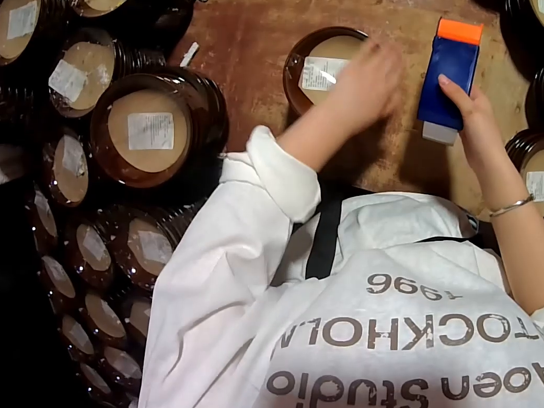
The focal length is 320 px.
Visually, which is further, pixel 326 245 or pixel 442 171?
pixel 442 171

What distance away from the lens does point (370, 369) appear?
0.593 ft

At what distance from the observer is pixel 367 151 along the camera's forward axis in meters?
0.540

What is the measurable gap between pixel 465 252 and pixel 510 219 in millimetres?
64

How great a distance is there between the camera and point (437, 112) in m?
0.327

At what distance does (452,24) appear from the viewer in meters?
0.307

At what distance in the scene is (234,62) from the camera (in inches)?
22.07

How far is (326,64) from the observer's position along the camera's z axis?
427 millimetres

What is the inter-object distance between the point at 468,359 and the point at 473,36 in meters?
0.360

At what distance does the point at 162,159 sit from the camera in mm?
416

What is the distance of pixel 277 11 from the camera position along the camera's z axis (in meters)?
0.516

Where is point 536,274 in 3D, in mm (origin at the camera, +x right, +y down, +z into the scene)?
(269, 77, 243)

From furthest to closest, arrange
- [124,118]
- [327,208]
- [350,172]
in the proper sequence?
[350,172] > [327,208] > [124,118]

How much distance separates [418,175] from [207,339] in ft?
1.504

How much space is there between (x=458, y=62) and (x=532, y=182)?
0.810 ft

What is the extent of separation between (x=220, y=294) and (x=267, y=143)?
135 mm

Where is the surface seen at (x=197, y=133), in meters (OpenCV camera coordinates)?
(-0.099, -0.090, 0.406)

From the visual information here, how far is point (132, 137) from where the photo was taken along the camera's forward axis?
0.411 meters

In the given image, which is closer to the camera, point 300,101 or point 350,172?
point 300,101

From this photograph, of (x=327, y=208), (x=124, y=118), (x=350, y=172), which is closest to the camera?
(x=124, y=118)

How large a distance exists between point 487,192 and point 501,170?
31 millimetres

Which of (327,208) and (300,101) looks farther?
(327,208)

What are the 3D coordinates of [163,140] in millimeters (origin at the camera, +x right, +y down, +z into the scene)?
(-151, -85, 417)
